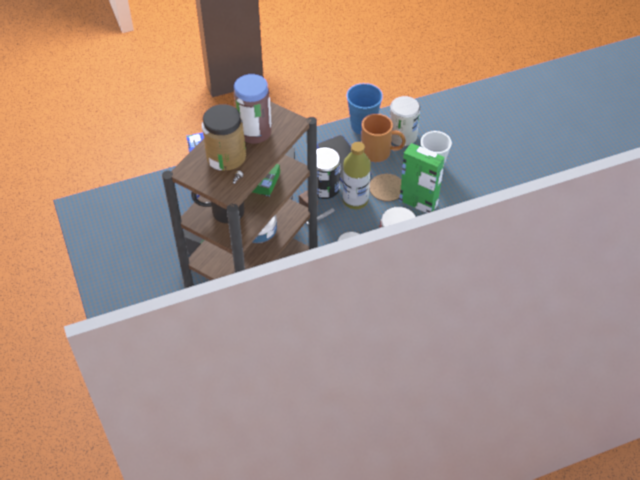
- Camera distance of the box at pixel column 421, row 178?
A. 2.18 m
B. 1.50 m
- A
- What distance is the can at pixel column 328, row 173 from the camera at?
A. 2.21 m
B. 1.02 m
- A
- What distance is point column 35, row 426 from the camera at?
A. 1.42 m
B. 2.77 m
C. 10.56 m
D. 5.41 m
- B
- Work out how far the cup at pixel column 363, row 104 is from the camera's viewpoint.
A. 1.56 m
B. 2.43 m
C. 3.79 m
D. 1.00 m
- B
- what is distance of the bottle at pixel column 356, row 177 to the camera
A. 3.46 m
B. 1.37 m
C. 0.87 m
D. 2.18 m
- D
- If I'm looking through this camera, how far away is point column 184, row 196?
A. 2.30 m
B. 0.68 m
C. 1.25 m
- A
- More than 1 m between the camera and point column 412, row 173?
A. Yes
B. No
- A
